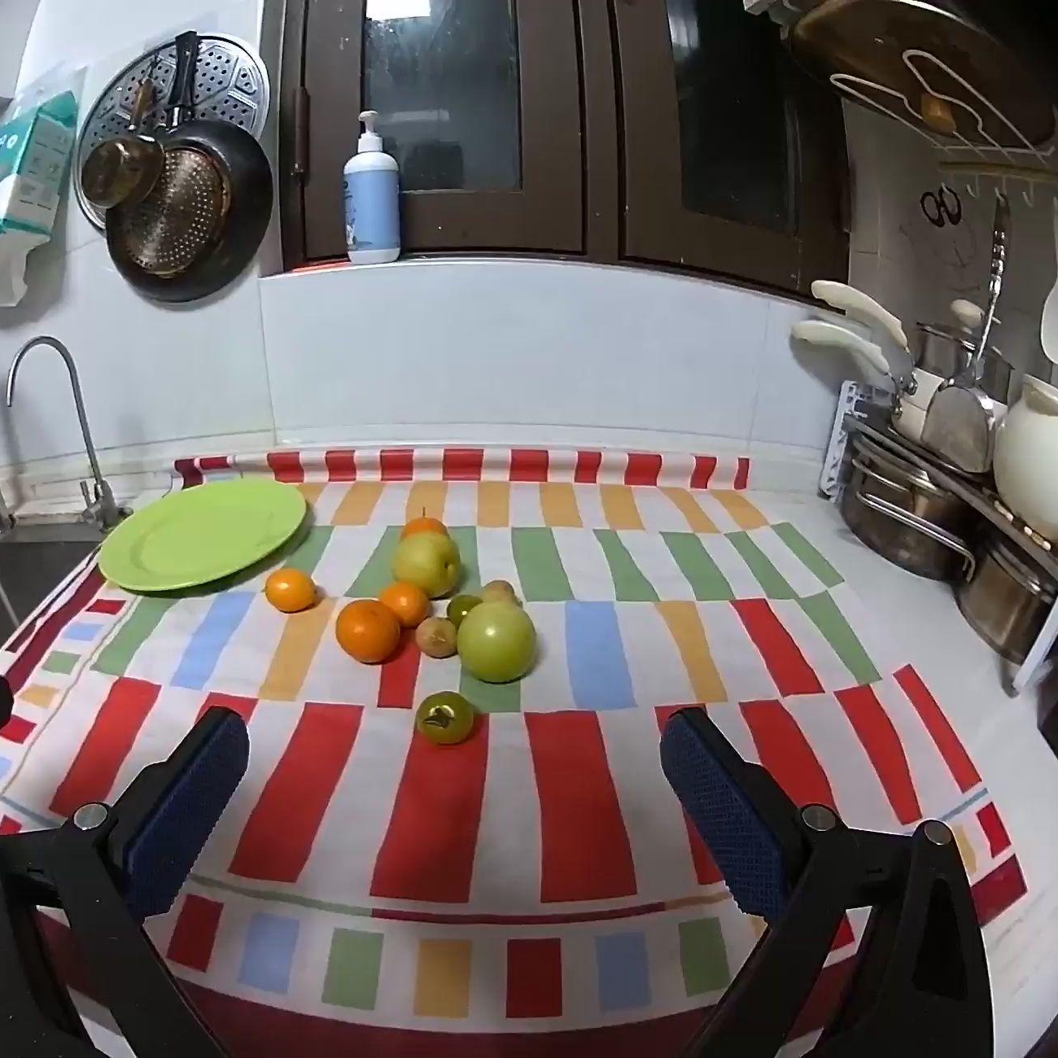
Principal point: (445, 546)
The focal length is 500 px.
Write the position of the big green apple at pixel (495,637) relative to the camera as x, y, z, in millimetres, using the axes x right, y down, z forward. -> [23, 45, 285]
